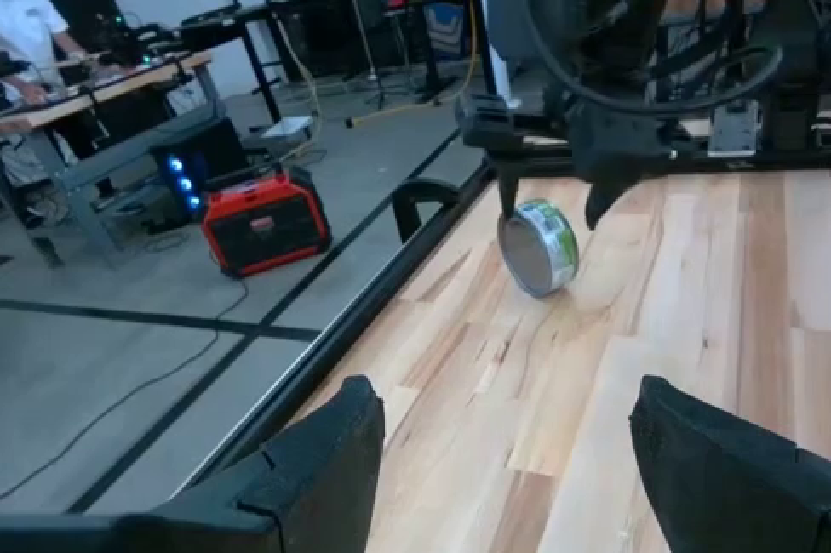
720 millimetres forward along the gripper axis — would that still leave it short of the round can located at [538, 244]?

no

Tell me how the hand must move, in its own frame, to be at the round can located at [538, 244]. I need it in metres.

0.061 right, then 0.052 down, then 0.371 forward

